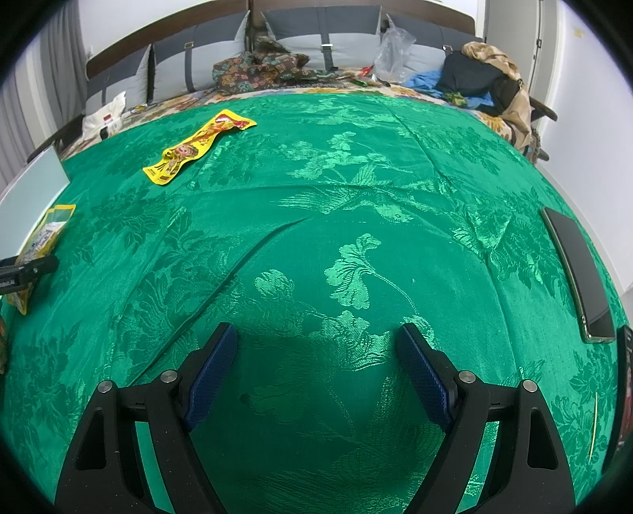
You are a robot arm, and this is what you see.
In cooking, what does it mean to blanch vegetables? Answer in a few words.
Boil briefly, then cool quickly
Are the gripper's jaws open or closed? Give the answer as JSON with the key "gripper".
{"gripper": "open"}
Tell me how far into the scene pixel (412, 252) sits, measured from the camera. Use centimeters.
Maybe 15.2 cm.
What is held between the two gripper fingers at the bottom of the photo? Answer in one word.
Nothing
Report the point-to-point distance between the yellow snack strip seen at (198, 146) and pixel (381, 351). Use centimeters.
~29.1 cm
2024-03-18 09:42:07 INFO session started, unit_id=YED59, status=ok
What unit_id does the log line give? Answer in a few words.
YED59
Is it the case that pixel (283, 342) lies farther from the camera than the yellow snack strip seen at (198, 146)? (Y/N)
N
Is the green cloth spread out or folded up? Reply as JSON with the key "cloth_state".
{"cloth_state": "spread out"}
